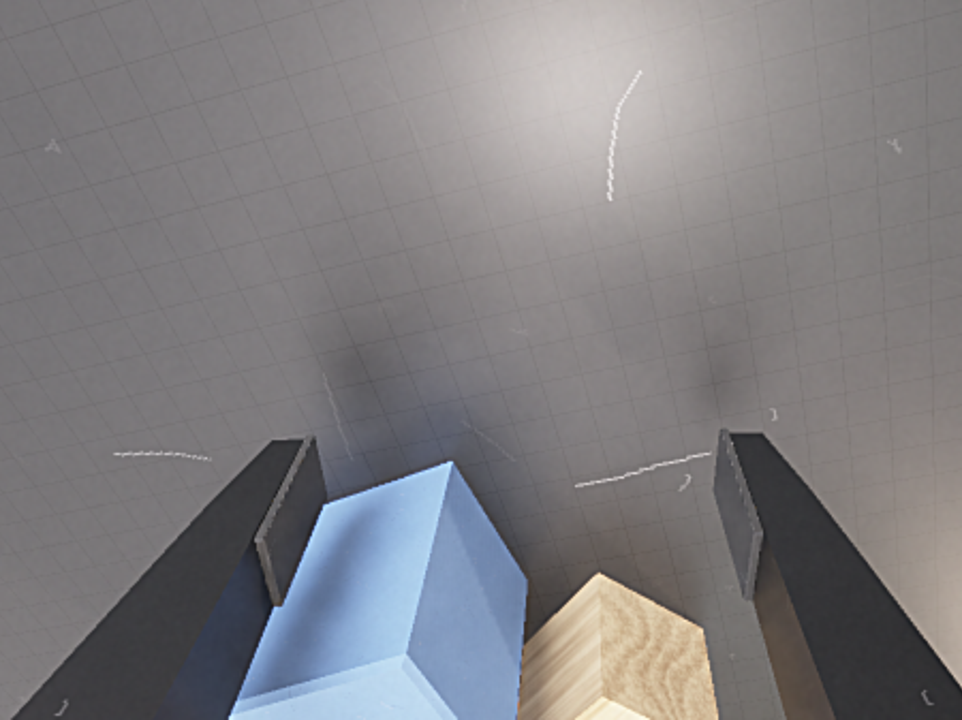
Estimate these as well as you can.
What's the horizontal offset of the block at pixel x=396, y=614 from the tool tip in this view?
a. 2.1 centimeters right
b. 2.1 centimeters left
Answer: b
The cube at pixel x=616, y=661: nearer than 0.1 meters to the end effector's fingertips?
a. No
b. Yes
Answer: b
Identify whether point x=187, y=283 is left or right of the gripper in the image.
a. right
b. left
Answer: b
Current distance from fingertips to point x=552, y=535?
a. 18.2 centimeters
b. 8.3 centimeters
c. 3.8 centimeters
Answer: c
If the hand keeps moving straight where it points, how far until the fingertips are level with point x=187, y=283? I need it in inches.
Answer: 0.6 inches.
